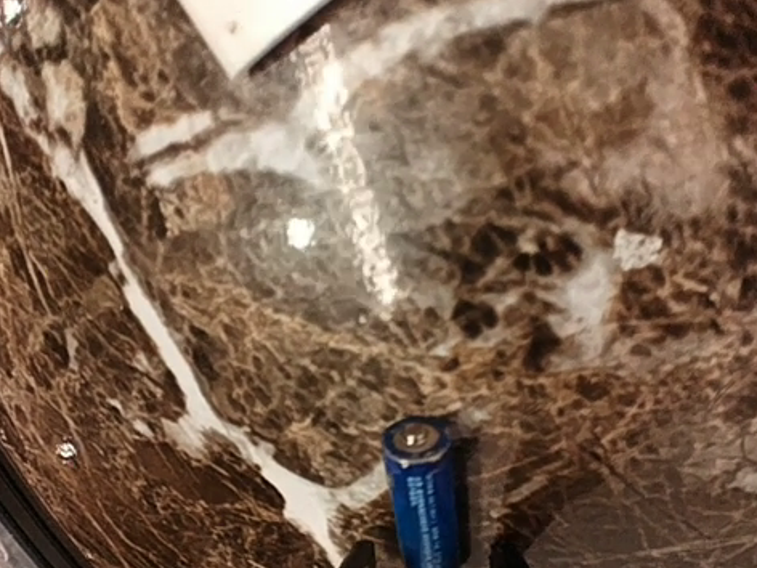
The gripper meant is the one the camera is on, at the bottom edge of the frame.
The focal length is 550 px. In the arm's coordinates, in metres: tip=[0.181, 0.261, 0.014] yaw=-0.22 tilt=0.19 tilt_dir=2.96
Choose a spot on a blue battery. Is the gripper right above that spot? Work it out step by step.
Blue battery: at (416, 443)
Where the gripper would land: (432, 562)
Error right in the picture ≈ -0.002 m
Error up in the picture ≈ 0.031 m
Picture right, in the arm's axes = (cos(yaw), sin(yaw)) = (cos(-0.22), sin(-0.22)) = (0.976, -0.218)
Picture up, in the arm's axes = (-sin(yaw), cos(yaw)) = (0.218, 0.976)
Move = error right × picture right + error up × picture up = -0.002 × (0.976, -0.218) + 0.031 × (0.218, 0.976) = (0.005, 0.031) m
Goal = tip + move = (0.181, 0.261) + (0.005, 0.031) = (0.186, 0.292) m
Length of the move = √(0.005² + 0.031²) = 0.031 m
Lined up (within 0.02 m)? 0.031 ≥ 0.02, so no
